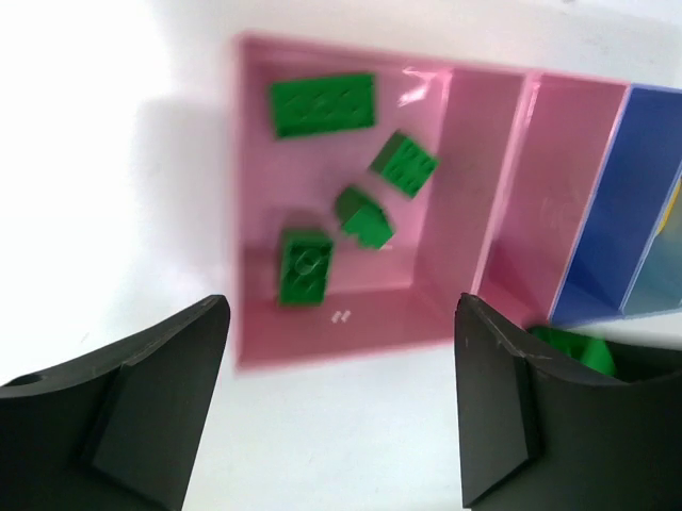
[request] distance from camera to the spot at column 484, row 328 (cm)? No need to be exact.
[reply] 11 cm
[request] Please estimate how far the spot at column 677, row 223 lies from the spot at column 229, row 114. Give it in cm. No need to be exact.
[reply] 37 cm
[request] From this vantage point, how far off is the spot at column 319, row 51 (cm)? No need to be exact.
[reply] 22 cm
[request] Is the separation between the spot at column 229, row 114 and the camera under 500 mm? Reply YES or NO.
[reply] YES
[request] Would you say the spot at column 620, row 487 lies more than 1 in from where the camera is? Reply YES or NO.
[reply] YES
